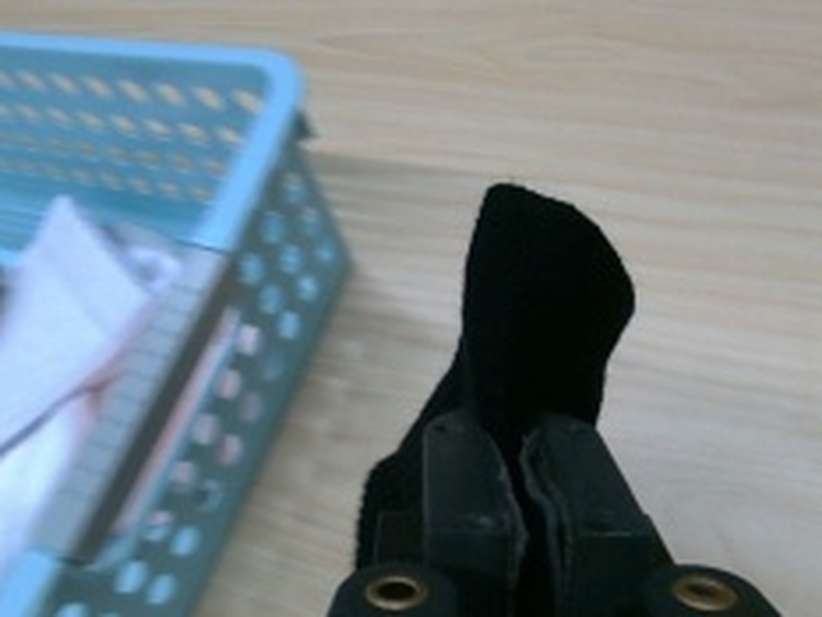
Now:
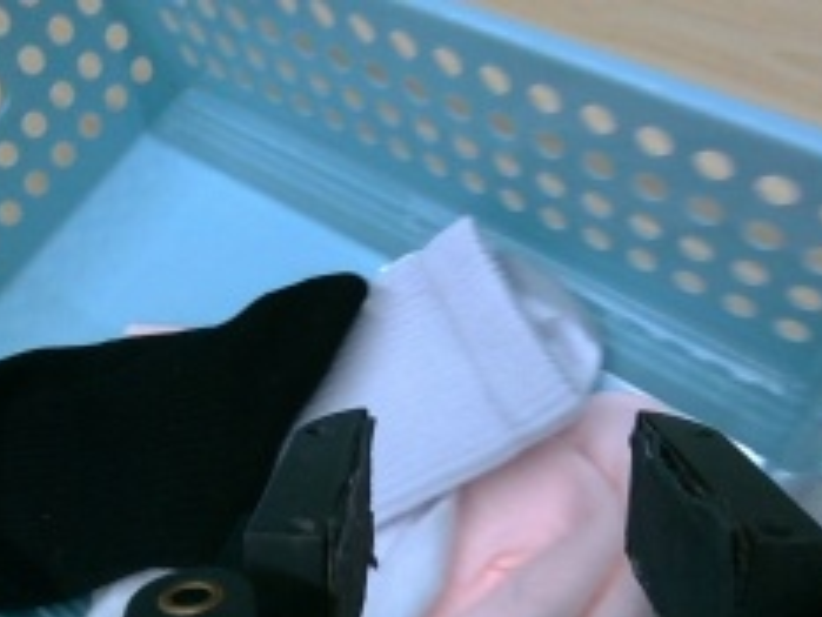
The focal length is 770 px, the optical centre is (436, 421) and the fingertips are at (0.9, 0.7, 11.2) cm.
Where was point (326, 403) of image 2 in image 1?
out of view
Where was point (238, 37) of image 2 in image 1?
out of view
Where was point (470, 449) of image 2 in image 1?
[78, 358]
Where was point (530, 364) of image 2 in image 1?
[117, 284]
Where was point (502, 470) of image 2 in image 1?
[114, 365]
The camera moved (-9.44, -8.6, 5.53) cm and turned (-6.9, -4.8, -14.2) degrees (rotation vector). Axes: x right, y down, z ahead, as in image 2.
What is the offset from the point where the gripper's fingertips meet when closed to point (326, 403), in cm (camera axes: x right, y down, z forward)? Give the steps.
Match in image 1: out of view, so can't triangulate
Depth by eye ≈ 21.9 cm
Right of the camera = (x − centre x) × depth ÷ focal length = (326 − 436) × 21.9 ÷ 770 = -3.1 cm
Down from the camera = (y − centre y) × depth ÷ focal length = (403 − 421) × 21.9 ÷ 770 = -0.5 cm
Offset = (right, down, depth) − fingertips = (-3.1, -0.5, 21.9) − (0.9, 0.7, 11.2) = (-4.0, -1.2, 10.7) cm
Between the fingers? no
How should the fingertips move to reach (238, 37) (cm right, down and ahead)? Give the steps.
Match in image 1: out of view, so can't triangulate
Depth by eye ≈ 25.6 cm
Right of the camera = (x − centre x) × depth ÷ focal length = (238 − 436) × 25.6 ÷ 770 = -6.6 cm
Down from the camera = (y − centre y) × depth ÷ focal length = (37 − 421) × 25.6 ÷ 770 = -12.8 cm
Offset = (right, down, depth) − fingertips = (-6.6, -12.8, 25.6) − (0.9, 0.7, 11.2) = (-7.5, -13.5, 14.4) cm
Between the fingers? no
